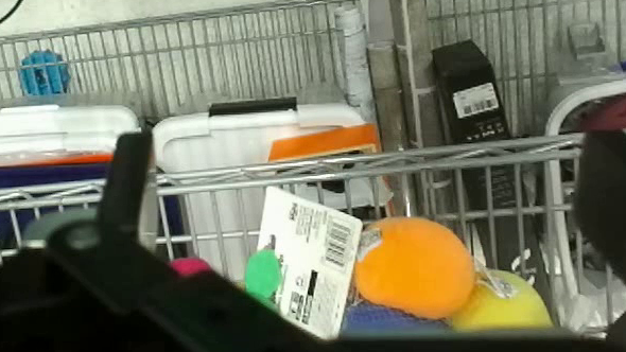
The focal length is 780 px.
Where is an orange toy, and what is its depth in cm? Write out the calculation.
Position in the image: (414, 267)
Opposite edges: (360, 253), (474, 281)
Size in pixels = sqrt((474 - 360)^2 + (281 - 253)^2) = 117 px
Actual size ≈ 7.9 cm
Depth = focal length * actual size / size in pixels = 780 * 7.9 / 117 = 52.7 cm
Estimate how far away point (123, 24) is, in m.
1.26
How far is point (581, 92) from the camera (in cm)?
100.6
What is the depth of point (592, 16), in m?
1.15
